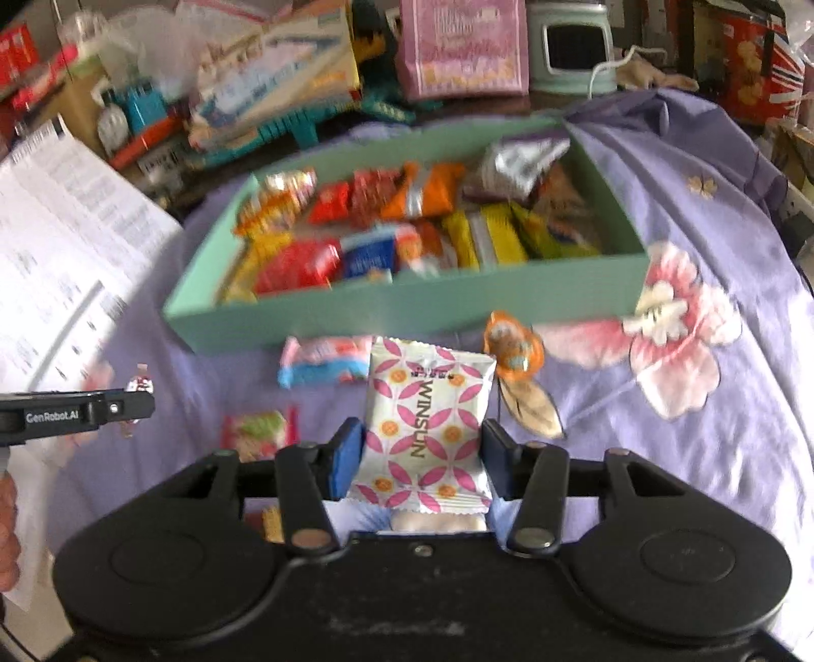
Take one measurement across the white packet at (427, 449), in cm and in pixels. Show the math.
Real size ~ 5.8 cm
Endpoints: (417, 513), (444, 348)
Size in pixels = sqrt((444 - 417)**2 + (513 - 348)**2) = 167 px
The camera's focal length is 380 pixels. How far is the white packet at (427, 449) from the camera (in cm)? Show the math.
Depth = focal length * real size / size in pixels = 380 * 5.8 / 167 = 13.2 cm
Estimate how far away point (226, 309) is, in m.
0.26
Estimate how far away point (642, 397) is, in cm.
20.3
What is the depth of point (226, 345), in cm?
29.3
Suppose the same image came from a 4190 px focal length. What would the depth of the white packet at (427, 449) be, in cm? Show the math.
Depth = focal length * real size / size in pixels = 4190 * 5.8 / 167 = 145.5 cm
